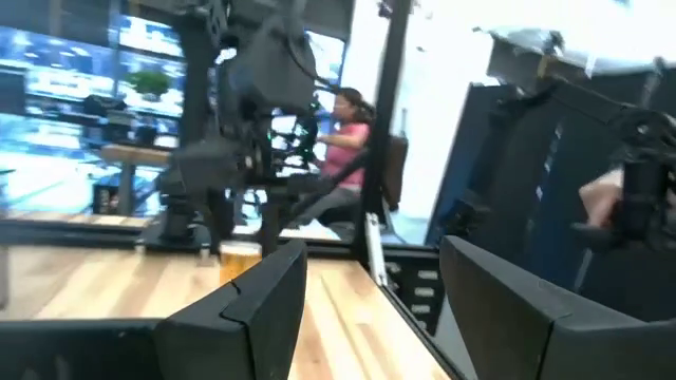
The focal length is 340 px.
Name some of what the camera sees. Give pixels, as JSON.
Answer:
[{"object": "person", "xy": [343, 137]}]

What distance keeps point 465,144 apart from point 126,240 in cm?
305.9

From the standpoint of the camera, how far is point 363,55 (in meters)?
4.21

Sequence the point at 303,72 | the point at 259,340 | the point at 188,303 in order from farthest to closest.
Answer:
the point at 188,303 > the point at 303,72 > the point at 259,340

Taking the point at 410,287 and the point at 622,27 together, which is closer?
the point at 410,287

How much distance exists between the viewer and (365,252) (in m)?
0.72

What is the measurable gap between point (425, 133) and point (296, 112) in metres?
3.96

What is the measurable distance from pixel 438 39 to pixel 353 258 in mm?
3868

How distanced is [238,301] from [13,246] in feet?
2.33

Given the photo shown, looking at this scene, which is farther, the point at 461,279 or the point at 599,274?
the point at 599,274

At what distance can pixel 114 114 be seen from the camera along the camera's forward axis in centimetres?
329.7

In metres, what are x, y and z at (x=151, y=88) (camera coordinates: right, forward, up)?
(-1.070, 1.911, 0.591)

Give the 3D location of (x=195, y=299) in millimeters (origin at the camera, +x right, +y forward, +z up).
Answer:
(-209, 489, -153)

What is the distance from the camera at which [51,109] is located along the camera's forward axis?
3.38 meters

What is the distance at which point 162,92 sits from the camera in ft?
6.33

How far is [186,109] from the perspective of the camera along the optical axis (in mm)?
562

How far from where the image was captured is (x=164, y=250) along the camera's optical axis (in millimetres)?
616

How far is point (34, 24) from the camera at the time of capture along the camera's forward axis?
3.35m
